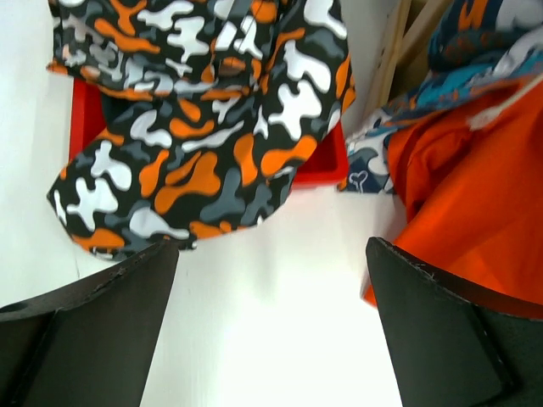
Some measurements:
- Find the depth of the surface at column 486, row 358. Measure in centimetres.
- ~6.5 cm
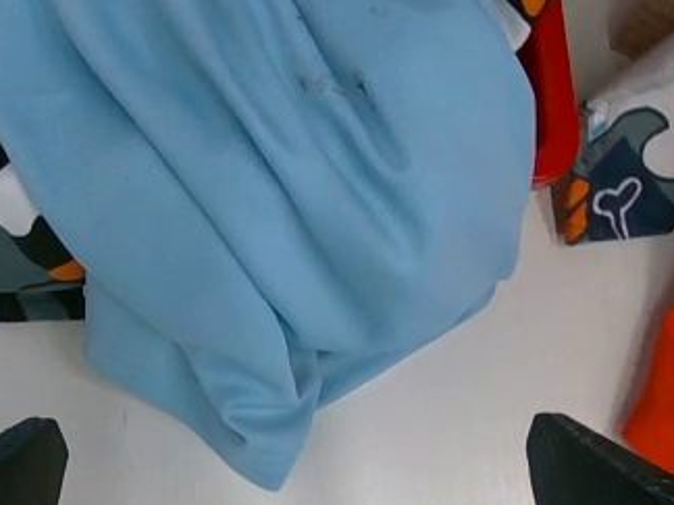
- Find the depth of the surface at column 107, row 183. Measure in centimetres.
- ~27.8 cm
